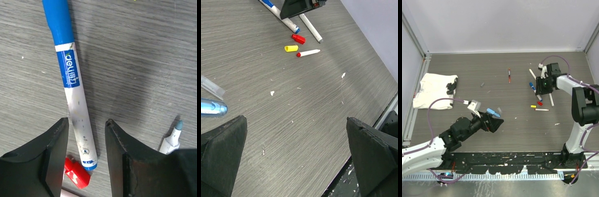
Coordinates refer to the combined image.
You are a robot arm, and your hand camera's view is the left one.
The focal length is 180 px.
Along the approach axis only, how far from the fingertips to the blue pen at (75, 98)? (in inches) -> 0.3 in
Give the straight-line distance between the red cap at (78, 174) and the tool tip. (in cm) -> 5.9 cm
